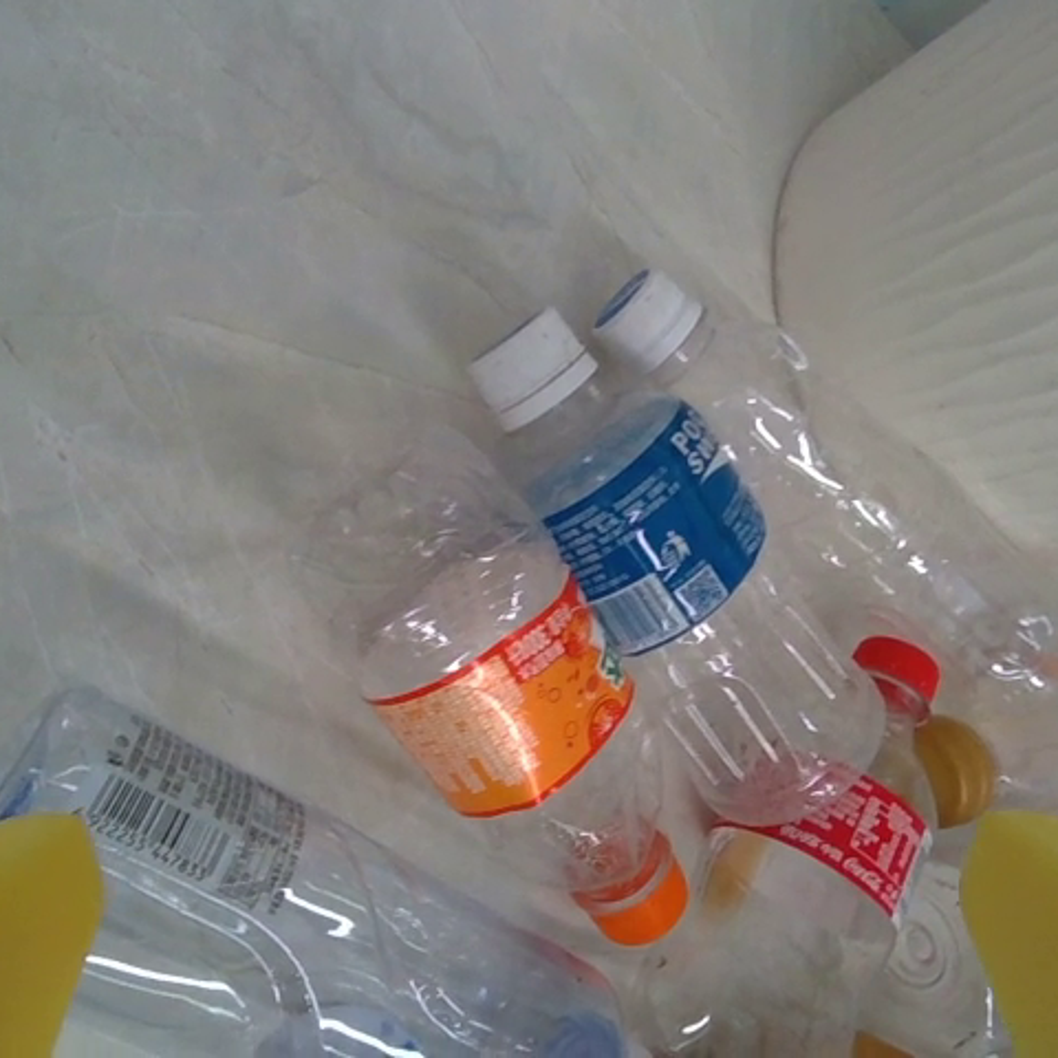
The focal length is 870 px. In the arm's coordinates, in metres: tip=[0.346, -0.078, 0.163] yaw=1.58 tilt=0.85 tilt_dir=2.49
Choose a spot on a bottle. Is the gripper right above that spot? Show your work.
Bottle: pixel (651, 516)
Going straight down, the gripper lands at: (246, 782)
Offset right in the image ≈ 0.094 m
Offset up in the image ≈ 0.061 m
Image right, in the arm's axes = (cos(yaw), sin(yaw)) = (cos(1.58), sin(1.58)) = (-0.009, 1.000)
Image up, in the arm's axes = (-sin(yaw), cos(yaw)) = (-1.000, -0.009)
Move = offset right × image right + offset up × image up = 0.094 × (-0.009, 1.000) + 0.061 × (-1.000, -0.009) = (-0.062, 0.093) m
Target = tip + move = (0.346, -0.078) + (-0.062, 0.093) = (0.284, 0.015) m
Distance to move = √((-0.062)² + 0.093²) = 0.112 m
Lined up (within 0.02 m)? 0.112 ≥ 0.02, so no
